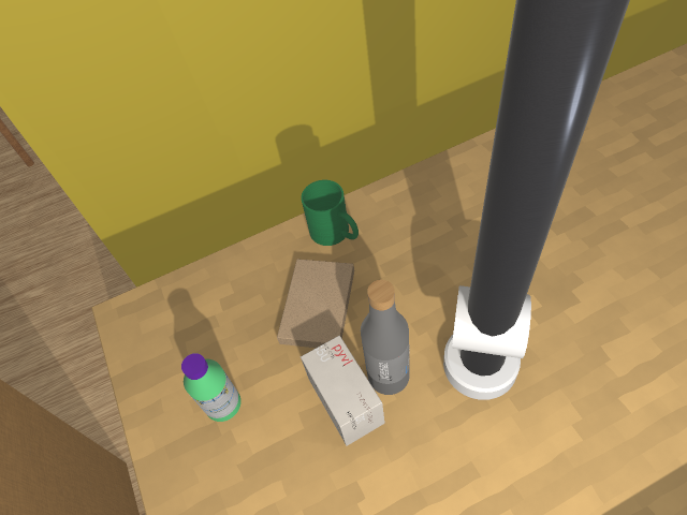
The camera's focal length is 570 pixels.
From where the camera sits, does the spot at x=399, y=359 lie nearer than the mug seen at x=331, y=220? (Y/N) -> Y.
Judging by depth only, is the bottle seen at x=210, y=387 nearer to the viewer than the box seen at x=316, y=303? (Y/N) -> Y.
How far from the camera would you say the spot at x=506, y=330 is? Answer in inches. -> The camera is 25.9 inches from the spot at x=506, y=330.
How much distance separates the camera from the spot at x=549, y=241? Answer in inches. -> Maybe 36.2 inches.
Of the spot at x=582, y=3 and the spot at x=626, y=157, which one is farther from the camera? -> Probably the spot at x=626, y=157.
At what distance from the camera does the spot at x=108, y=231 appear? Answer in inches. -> About 51.4 inches from the camera.
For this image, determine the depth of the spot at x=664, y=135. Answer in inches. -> 40.3 inches, roughly.
